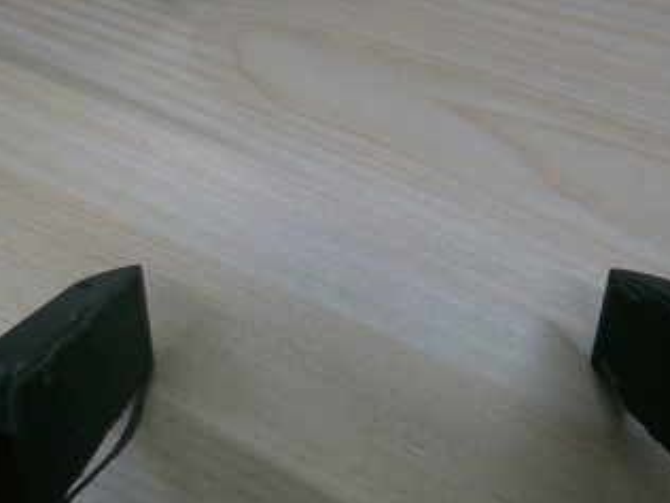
Check: the spot at x=647, y=62 nearer than 8 inches to camera? Answer yes or no.
Yes.

Is the spot at x=484, y=391 less than 1.6 inches out from the lens? Answer yes or no.
No.

The spot at x=134, y=355 is how far from the camera?
3 inches.

I'd like to know which is nearer the camera: the spot at x=556, y=340 or the spot at x=628, y=168.
The spot at x=556, y=340.

Length of the straight line joining the spot at x=556, y=340 and the spot at x=71, y=291?
4 inches.

